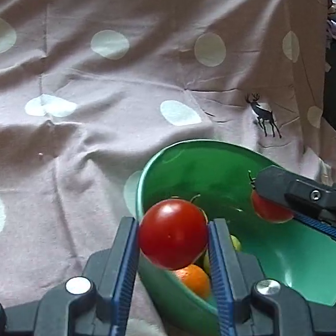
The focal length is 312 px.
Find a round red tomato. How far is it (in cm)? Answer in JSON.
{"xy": [173, 241], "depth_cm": 11.4}
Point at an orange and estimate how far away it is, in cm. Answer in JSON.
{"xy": [195, 280], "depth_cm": 23.0}
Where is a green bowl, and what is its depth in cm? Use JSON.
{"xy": [303, 274], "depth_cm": 28.9}
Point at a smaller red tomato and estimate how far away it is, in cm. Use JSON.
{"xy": [270, 209], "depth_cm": 16.4}
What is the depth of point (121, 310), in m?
0.077
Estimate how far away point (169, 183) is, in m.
0.322
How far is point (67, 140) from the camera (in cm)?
31.7
